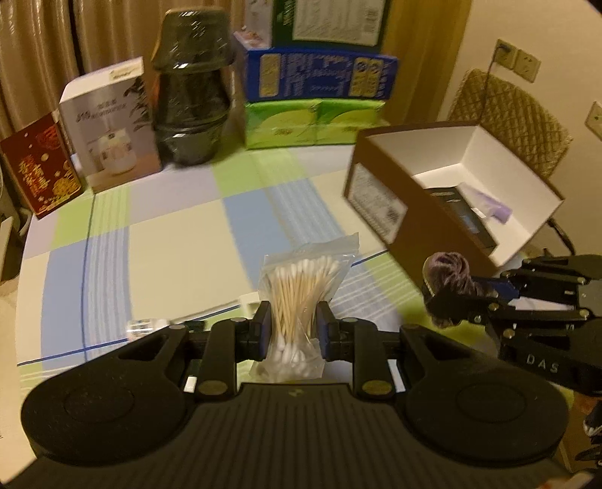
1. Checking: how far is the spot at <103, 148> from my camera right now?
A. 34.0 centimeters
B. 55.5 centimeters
A
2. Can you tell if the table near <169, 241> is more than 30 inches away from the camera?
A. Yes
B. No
B
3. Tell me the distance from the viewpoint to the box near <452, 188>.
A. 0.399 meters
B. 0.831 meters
A
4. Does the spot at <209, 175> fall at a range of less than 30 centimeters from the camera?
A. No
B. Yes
A
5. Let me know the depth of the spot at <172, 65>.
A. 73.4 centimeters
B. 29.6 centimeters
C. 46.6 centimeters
B
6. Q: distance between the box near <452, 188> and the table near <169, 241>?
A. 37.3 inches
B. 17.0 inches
B
